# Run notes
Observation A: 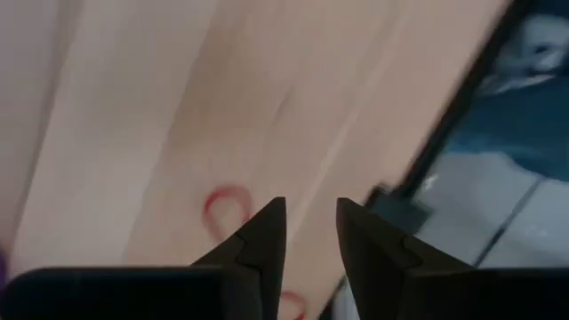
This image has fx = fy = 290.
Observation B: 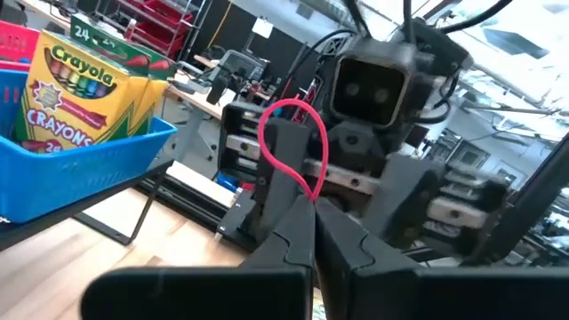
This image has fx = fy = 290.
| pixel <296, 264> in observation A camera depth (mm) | 193 |
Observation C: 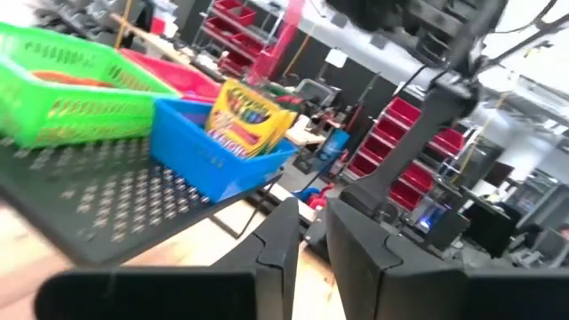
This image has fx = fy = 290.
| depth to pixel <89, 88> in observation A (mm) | 120 |
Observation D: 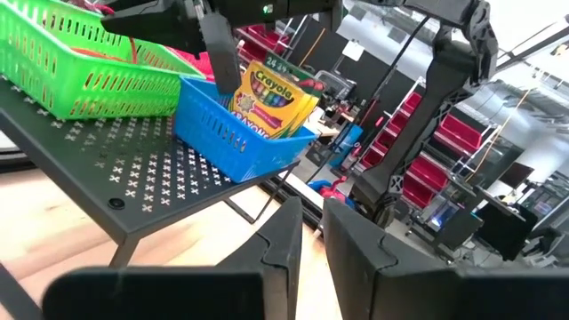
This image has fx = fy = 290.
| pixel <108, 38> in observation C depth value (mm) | 2313 |
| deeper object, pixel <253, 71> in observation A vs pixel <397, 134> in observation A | pixel <397, 134> in observation A |
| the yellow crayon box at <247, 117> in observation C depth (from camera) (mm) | 317 |
